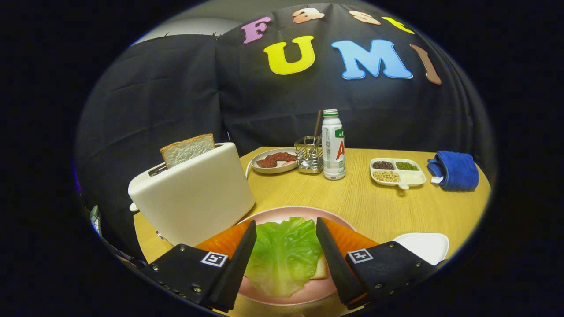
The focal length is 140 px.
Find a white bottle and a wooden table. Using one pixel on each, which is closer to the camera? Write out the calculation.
White bottle: at (333, 145), depth: about 33.1 cm
Wooden table: at (379, 207), depth: about 23.3 cm
Compare the depths: 23.3 < 33.1
Closer: wooden table
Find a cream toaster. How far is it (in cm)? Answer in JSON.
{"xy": [194, 193], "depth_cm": 17.8}
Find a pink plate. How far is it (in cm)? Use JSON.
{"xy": [287, 212], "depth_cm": 24.4}
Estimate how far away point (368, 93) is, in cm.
50.3
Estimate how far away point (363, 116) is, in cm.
55.9
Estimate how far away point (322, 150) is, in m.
0.363
